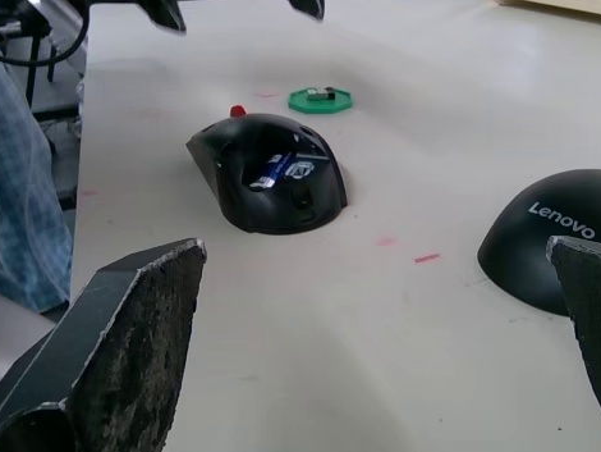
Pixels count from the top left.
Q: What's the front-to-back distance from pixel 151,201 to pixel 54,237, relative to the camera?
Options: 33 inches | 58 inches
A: 33 inches
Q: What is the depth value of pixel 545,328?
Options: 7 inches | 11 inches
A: 7 inches
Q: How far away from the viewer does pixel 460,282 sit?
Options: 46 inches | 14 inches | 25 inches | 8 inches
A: 8 inches
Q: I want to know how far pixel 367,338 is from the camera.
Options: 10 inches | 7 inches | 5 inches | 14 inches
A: 7 inches
